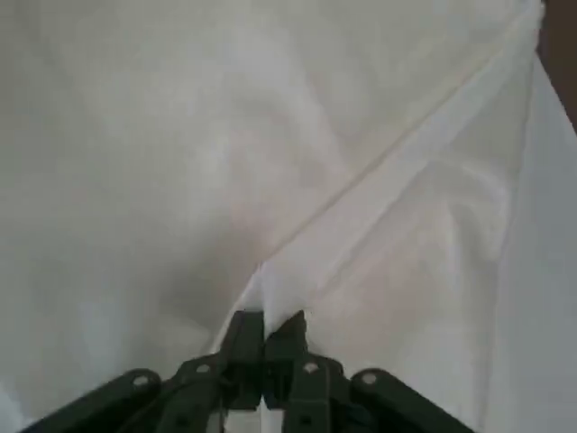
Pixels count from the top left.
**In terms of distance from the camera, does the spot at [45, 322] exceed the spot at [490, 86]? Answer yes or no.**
No.

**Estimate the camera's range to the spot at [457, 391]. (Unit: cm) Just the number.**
19.8

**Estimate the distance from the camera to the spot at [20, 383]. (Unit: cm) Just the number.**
15.7

